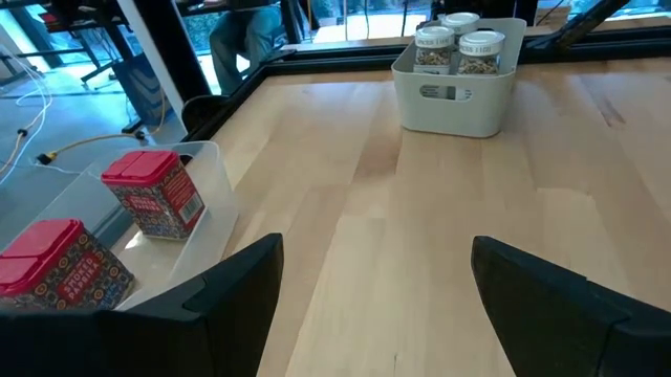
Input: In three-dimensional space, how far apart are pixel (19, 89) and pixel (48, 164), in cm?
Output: I get 213.6 centimetres.
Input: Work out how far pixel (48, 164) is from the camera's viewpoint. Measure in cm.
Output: Approximately 251.5 centimetres.
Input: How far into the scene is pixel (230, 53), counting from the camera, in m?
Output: Roughly 2.505 metres.
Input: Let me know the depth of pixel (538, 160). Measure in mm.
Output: Looks like 362 millimetres.
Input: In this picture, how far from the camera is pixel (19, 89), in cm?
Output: About 378.9 centimetres.
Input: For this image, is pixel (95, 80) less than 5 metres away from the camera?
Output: Yep.
